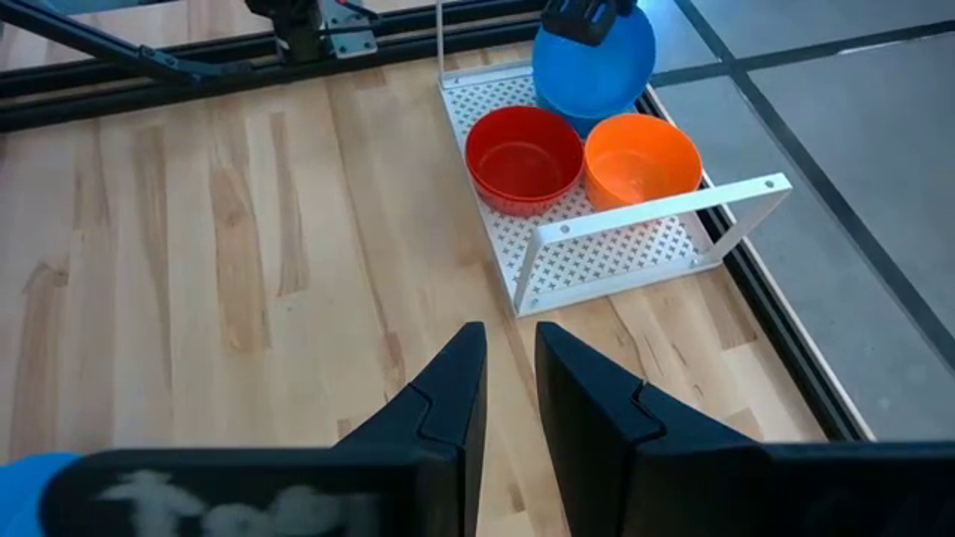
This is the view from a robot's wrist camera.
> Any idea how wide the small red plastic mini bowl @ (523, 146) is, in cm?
11.7
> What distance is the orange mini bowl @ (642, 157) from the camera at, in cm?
53.4
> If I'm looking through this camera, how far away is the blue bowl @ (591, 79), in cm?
54.9
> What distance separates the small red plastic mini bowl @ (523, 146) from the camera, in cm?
53.7
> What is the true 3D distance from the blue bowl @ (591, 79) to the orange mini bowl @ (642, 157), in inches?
4.2
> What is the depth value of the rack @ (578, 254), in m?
0.492
